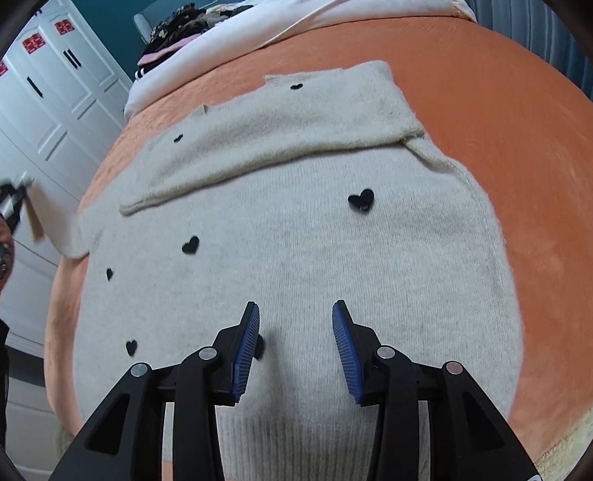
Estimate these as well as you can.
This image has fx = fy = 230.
Find the depth of the small cream knit sweater at pixel (313, 261).
[1] 9.8 cm [2] 16.3 cm [3] 5.9 cm
[2] 16.3 cm

Which sits in front relative to the camera, point (213, 324) or point (126, 263)?
[1] point (213, 324) [2] point (126, 263)
[1] point (213, 324)

Estimate how far from the lens point (198, 279) is.
[1] 5.0 cm [2] 9.7 cm [3] 18.9 cm
[3] 18.9 cm

Assess if point (291, 362) is at a larger distance from the camera than point (229, 350).
[1] Yes [2] No
[1] Yes

Work out how much farther point (287, 132) lies from the camera than point (351, 132) does.
[1] 3.4 cm [2] 9.6 cm [3] 5.7 cm
[1] 3.4 cm

What's the length of the vector from point (213, 324) to the small cream knit sweater at pixel (313, 261)?
[1] 9.0 cm [2] 19.4 cm [3] 13.2 cm
[1] 9.0 cm

Determine the distance from point (126, 263) to point (198, 279).
[1] 38.4 cm [2] 13.8 cm [3] 23.0 cm
[2] 13.8 cm

